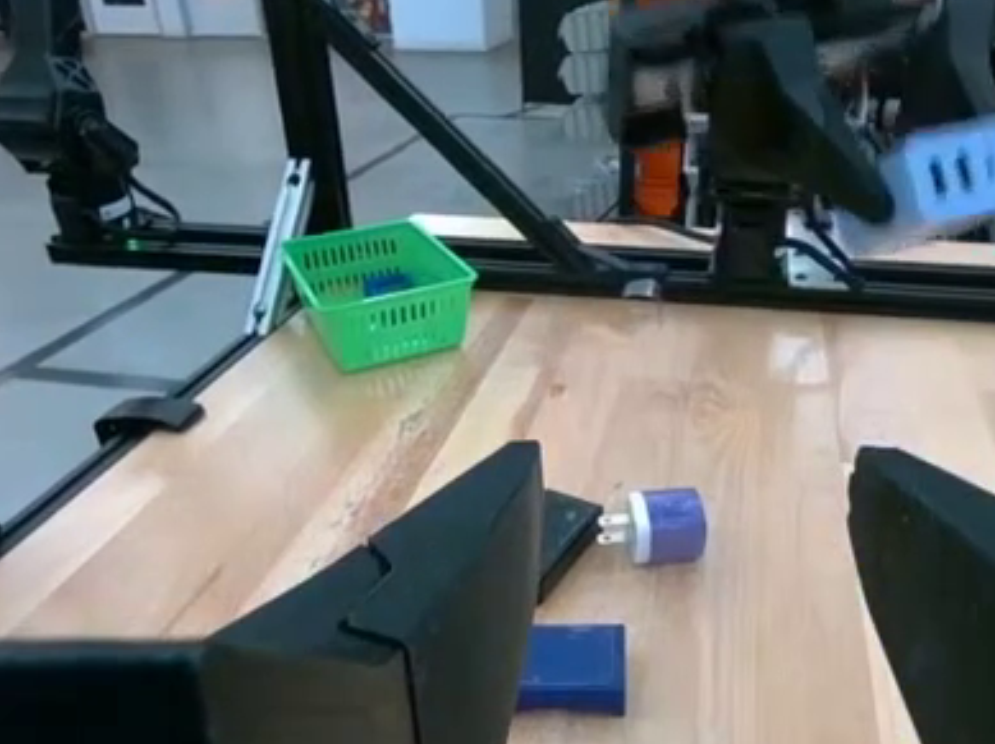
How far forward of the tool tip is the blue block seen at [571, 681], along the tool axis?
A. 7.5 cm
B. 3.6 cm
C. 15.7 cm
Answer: C.
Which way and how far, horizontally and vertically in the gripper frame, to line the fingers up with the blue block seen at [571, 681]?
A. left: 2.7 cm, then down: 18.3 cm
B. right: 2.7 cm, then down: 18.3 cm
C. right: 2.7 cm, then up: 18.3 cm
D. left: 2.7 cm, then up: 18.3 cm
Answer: A.
